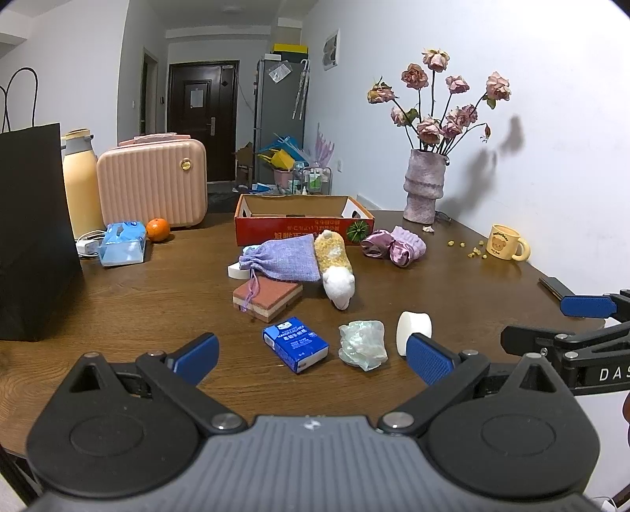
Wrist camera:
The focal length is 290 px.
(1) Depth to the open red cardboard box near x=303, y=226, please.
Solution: Roughly 0.675 m.
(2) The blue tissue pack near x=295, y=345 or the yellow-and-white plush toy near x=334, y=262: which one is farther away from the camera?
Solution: The yellow-and-white plush toy.
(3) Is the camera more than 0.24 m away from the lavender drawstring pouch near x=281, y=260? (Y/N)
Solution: Y.
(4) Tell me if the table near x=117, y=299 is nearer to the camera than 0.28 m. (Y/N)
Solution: N.
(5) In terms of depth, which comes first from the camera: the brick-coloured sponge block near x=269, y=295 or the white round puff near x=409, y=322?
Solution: The white round puff.
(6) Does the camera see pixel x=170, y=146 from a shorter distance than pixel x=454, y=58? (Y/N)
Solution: Y.
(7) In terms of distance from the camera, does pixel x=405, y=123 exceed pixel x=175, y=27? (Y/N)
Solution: N.
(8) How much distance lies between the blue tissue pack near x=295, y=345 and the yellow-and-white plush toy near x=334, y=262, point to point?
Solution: Roughly 0.184 m.
